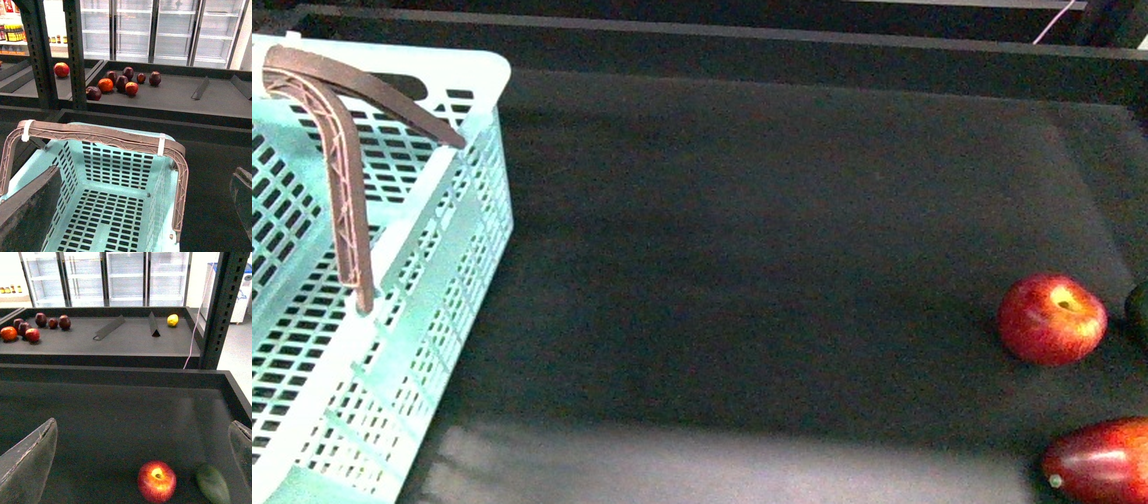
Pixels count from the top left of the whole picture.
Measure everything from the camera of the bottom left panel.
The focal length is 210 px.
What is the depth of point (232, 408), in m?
0.666
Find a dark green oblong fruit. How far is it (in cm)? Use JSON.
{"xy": [211, 483], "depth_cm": 43.2}
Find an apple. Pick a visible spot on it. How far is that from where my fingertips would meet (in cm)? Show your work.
Where the fingertips would meet: pixel (142, 427), depth ≈ 10.0 cm
Apple: pixel (156, 482), depth ≈ 41.8 cm
Ahead = object depth - fingertip depth = 41.8 - 10.0 = 31.8 cm
Right of the fingertips ≈ 5.5 cm
Down from the fingertips ≈ 18.2 cm
Total distance = sqrt(ahead^2 + right^2 + down^2) = sqrt(31.8^2 + 5.5^2 + 18.2^2) = 37.1 cm
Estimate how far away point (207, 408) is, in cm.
69.8
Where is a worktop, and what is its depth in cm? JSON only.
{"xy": [115, 426], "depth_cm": 63.7}
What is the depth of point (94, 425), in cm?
64.1
